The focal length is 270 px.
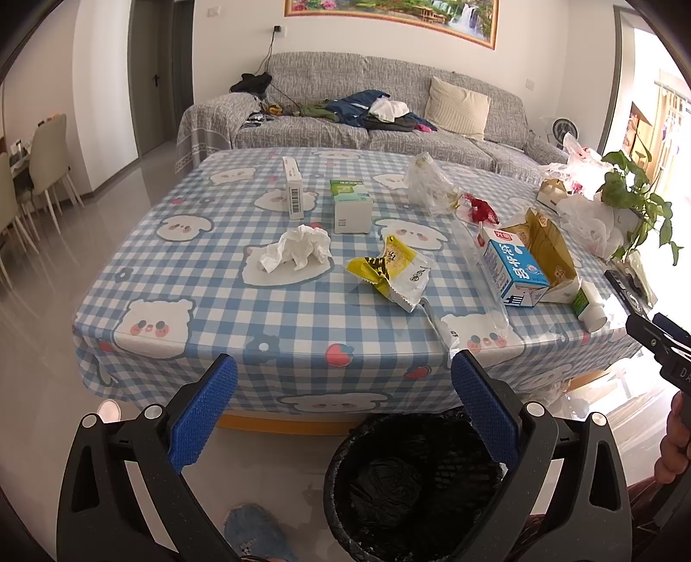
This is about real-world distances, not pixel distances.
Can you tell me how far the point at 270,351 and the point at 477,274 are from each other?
263mm

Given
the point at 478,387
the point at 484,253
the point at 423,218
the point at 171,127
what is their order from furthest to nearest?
the point at 171,127 > the point at 423,218 > the point at 484,253 > the point at 478,387

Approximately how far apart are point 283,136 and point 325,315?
1069 mm

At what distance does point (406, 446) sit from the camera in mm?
451

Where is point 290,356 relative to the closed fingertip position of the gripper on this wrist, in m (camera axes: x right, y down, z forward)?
(-0.044, 0.026, 0.085)

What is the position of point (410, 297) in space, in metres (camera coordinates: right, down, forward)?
(0.067, 0.014, 0.260)

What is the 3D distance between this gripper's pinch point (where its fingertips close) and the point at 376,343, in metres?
0.106

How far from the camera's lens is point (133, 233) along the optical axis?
1.074 feet

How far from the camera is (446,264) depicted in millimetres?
322

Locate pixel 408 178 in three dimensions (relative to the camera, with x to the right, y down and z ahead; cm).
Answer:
(10.3, -16.6, 38.7)

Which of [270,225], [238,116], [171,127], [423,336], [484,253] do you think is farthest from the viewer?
[171,127]

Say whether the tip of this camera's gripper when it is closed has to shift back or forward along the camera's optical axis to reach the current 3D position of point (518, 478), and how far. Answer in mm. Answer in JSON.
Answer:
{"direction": "back", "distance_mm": 91}

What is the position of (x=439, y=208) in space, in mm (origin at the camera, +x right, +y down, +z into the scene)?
(151, -119, 386)

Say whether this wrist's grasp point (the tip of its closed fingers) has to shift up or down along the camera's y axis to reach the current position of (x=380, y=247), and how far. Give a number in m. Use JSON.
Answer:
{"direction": "up", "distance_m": 0.081}

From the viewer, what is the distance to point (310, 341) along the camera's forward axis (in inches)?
8.95

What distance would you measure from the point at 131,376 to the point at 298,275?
0.833 ft

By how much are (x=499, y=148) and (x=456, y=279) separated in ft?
5.326

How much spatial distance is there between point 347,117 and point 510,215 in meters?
1.002

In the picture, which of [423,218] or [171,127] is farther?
[171,127]

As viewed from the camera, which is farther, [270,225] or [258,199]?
[258,199]

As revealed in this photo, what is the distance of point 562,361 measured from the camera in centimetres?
27.6

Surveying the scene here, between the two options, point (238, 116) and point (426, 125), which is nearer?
point (238, 116)

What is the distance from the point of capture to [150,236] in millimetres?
322

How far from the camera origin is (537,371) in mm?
284

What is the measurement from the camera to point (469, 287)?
0.294 meters

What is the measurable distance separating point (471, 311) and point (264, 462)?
21.99 inches

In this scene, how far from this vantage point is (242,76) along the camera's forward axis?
53.49 inches
